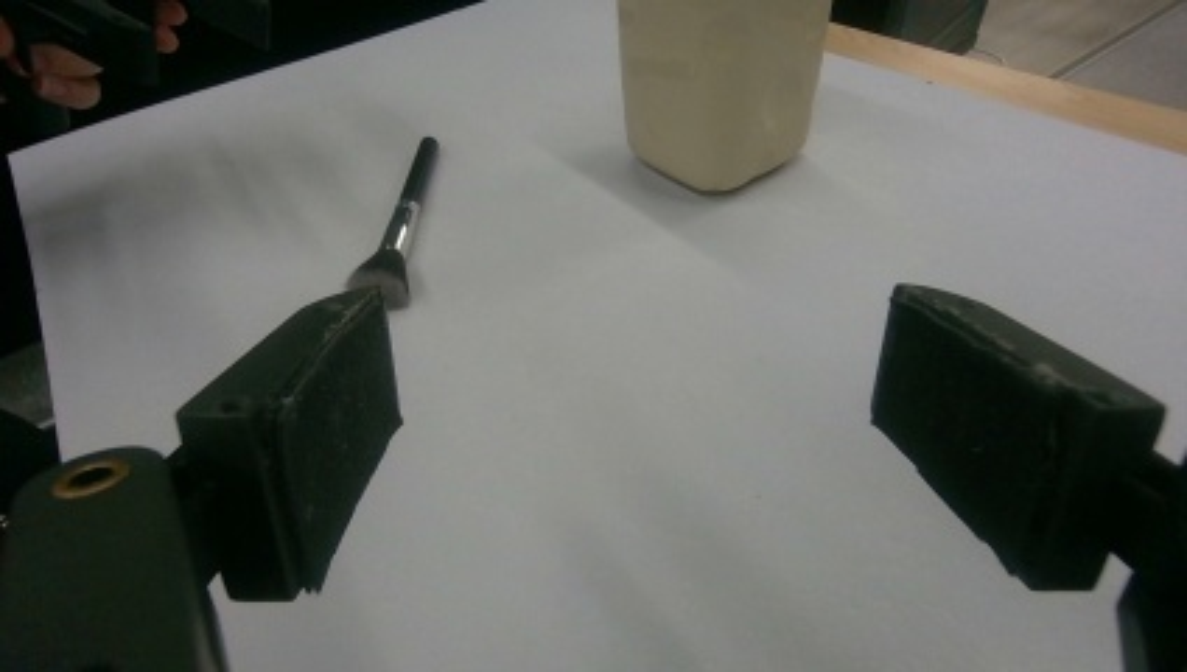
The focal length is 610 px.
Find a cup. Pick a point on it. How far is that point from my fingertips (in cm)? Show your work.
Where the fingertips would meet: pixel (640, 371), depth ≈ 11.2 cm
Cup: pixel (720, 85), depth ≈ 27.4 cm
Forward = object depth - fingertip depth = 27.4 - 11.2 = 16.2 cm
Right of the fingertips ≈ 4.9 cm
Down from the fingertips ≈ -11.9 cm
Total distance = √(forward² + right² + down²) = √(16.2² + 4.9² + (-11.9)²) = 20.7 cm
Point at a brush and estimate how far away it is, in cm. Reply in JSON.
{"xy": [398, 233], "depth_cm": 30.7}
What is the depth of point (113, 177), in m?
0.403
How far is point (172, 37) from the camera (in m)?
0.324
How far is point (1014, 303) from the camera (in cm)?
24.5
